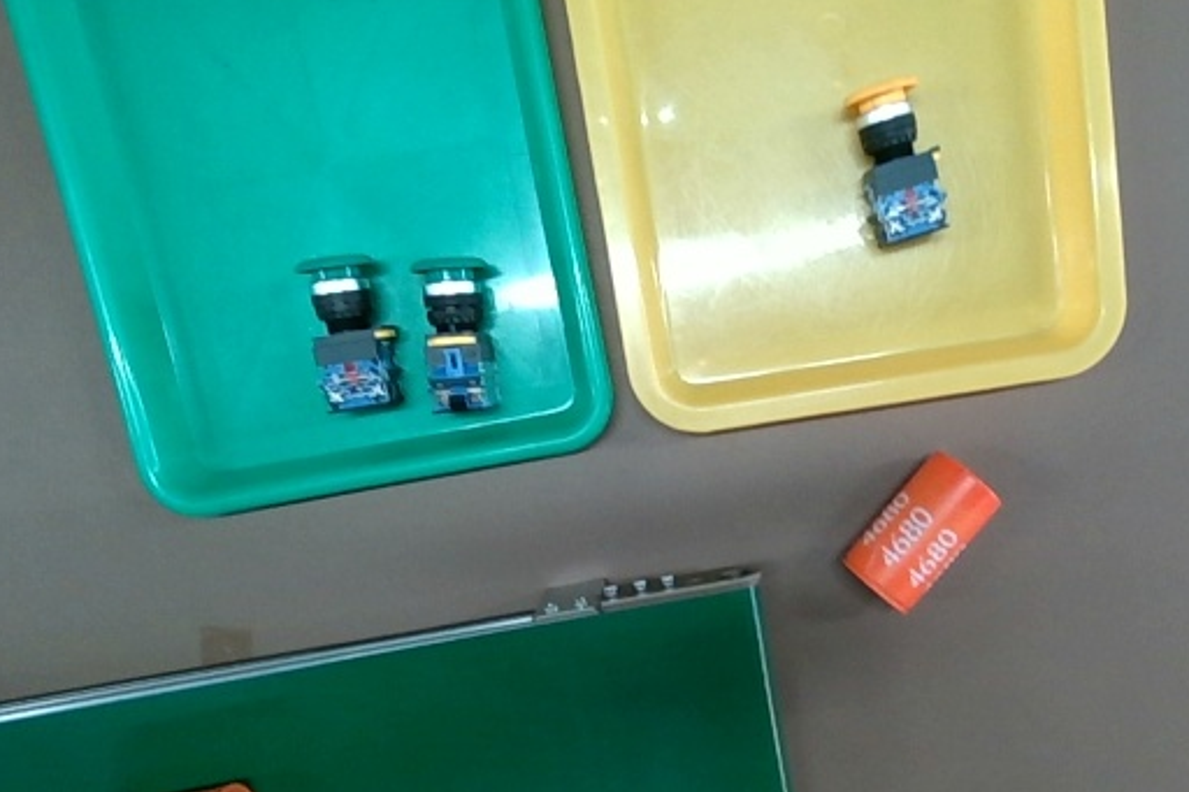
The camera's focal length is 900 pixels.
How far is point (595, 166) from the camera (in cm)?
45.0
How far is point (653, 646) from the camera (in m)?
0.449
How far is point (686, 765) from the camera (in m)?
0.460
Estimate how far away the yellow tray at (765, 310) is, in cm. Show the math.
True span: about 26.4 cm
Opposite edges: (599, 196), (1113, 157)
Span in pixels = sqrt((1113 - 599)^2 + (196 - 157)^2) = 515 px
Depth = focal length * true span / span in pixels = 900 * 26.4 / 515 = 46.1 cm
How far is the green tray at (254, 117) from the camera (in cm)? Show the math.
True span: about 24.9 cm
Opposite edges: (78, 242), (562, 152)
Span in pixels = sqrt((562 - 78)^2 + (242 - 152)^2) = 492 px
Depth = focal length * true span / span in pixels = 900 * 24.9 / 492 = 45.5 cm
